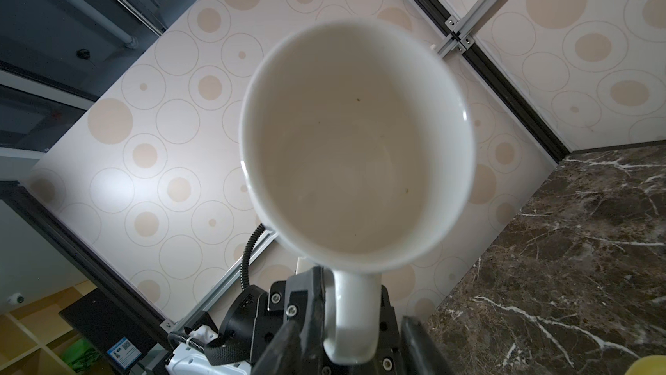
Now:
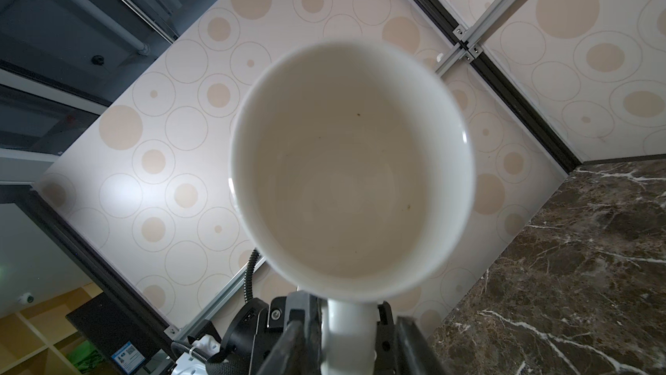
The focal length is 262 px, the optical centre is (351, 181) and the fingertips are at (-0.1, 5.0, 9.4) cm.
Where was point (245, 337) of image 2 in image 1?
[243, 323]
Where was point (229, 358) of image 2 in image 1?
[227, 343]
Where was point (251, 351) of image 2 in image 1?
[251, 334]
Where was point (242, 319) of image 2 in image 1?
[239, 305]
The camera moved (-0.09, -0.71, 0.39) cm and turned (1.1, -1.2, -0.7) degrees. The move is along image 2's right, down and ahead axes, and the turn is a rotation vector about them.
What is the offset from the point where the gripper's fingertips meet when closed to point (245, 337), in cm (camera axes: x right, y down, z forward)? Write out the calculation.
Match in image 1: (243, 323)
Lens distortion: small
With the camera's turn undone = (243, 323) rotated by (-1.1, 1.2, 0.7) degrees = (247, 327)
Disparity in y = 327 - 337 = -10 px
Pixels from centre = 327 - 181 = 146 px
Depth = (focal length * move down - pixels from centre * move ahead) / disparity = (262 * (-0.71) - 146 * 0.39) / (-10) = (-186.02 - 56.94) / (-10) = -242.96 / (-10) = 24.3 cm
Right of the camera ≈ -9.9 cm
Down from the camera ≈ 13.6 cm
Offset = (right, down, depth) - fingertips = (-9.9, 13.6, 24.3) - (-0.1, 5.0, 9.4) = (-9.8, 8.6, 14.9) cm
Between the fingers? no
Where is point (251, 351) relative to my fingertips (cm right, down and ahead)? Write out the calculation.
Match in image 1: (251, 334)
Lens distortion: small, but non-square pixels can throw off triangulation
Estimated depth ≈ 23.3 cm
Right of the camera ≈ -8.9 cm
Down from the camera ≈ 14.2 cm
Offset = (right, down, depth) - fingertips = (-8.9, 14.2, 23.3) - (-0.1, 5.0, 9.4) = (-8.8, 9.2, 13.9) cm
Between the fingers? no
